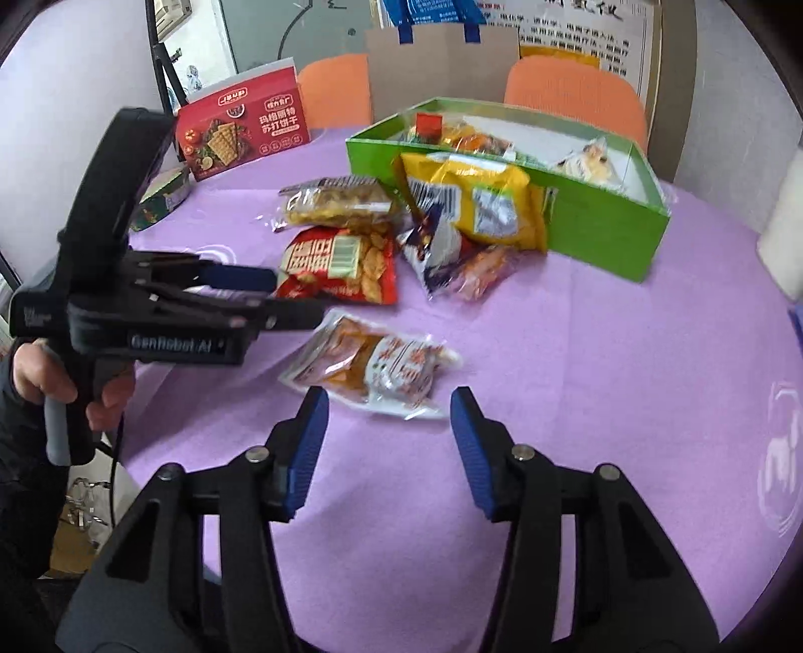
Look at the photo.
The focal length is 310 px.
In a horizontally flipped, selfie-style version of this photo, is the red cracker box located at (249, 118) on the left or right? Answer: right
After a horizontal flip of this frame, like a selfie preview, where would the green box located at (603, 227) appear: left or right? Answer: left
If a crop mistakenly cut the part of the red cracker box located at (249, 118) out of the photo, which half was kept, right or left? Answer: right
